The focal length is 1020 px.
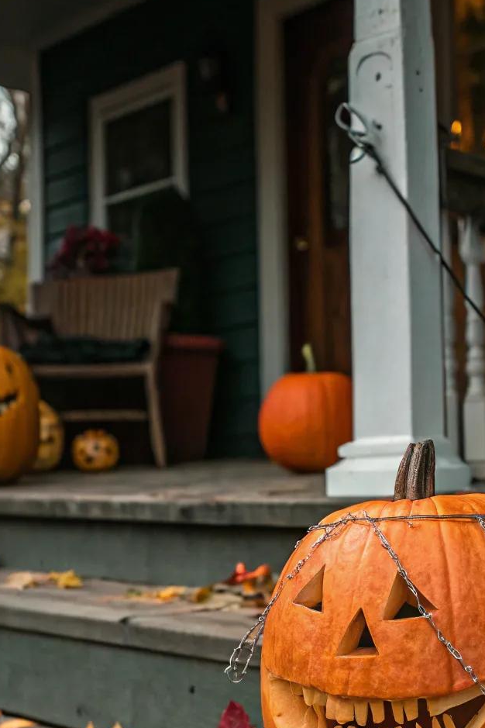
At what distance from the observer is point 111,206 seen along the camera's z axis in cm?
630

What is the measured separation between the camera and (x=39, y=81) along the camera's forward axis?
6.80 meters

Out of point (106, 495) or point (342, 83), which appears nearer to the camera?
point (106, 495)

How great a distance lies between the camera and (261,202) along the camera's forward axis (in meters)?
5.22

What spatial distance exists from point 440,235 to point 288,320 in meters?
2.70

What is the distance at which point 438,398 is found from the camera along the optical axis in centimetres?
234

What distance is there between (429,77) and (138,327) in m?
3.04

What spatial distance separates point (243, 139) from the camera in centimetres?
537

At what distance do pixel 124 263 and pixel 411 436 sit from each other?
162 inches

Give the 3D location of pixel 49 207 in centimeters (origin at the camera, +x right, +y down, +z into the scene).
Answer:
(-124, -100, 673)

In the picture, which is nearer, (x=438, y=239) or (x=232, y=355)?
(x=438, y=239)

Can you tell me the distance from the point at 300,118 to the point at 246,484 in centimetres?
255

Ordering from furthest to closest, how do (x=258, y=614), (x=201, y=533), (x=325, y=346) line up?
(x=325, y=346), (x=201, y=533), (x=258, y=614)

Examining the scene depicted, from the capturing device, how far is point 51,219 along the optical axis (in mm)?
6704

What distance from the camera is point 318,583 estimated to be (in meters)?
1.41

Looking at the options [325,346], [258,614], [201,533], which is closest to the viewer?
[258,614]

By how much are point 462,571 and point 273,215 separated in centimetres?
400

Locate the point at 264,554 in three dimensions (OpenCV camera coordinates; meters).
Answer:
(0.05, 0.44, 2.34)

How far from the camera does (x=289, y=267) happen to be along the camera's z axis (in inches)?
204

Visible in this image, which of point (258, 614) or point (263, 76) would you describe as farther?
point (263, 76)

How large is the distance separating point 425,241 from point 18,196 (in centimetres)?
1176

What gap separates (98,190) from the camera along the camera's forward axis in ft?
20.8

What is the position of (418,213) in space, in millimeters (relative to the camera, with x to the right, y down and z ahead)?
(400, -339, 2330)
